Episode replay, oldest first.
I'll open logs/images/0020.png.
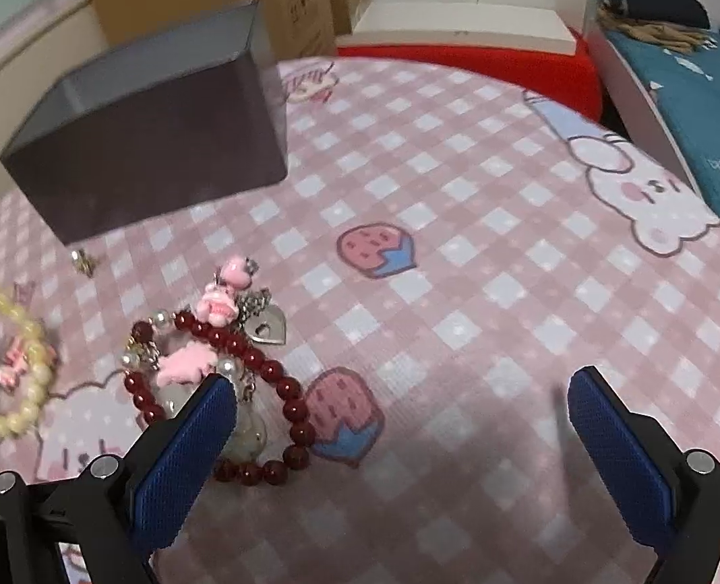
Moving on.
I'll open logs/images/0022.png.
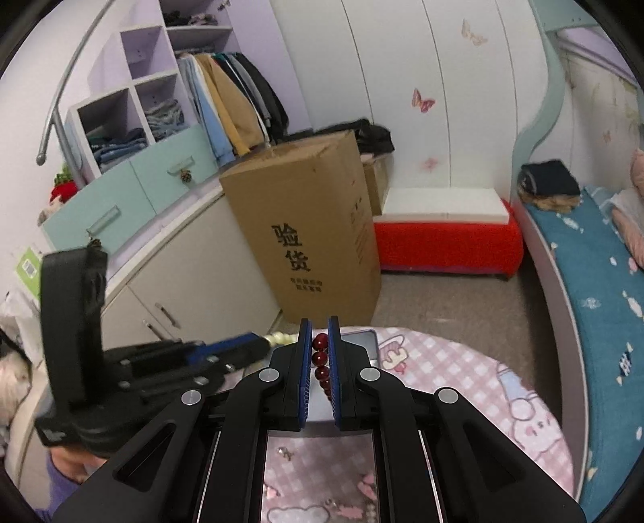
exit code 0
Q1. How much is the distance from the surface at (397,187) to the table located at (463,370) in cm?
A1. Around 129.5cm

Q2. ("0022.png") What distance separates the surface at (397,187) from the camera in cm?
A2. Around 135.0cm

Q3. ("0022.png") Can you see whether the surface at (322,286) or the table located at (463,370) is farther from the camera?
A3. The surface at (322,286)

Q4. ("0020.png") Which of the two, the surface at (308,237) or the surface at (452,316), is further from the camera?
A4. The surface at (308,237)

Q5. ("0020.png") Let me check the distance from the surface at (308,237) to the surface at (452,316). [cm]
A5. Around 6.8cm

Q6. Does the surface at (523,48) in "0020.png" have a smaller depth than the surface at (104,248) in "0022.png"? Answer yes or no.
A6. No

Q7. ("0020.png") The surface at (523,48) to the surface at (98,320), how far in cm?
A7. Around 118.0cm

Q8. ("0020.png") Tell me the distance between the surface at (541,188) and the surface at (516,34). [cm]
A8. Around 106.3cm

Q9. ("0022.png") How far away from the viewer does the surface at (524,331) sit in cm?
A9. Around 82.5cm

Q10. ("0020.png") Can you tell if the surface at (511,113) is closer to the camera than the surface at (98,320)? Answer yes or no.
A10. No

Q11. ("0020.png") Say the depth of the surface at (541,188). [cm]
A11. Around 16.9cm

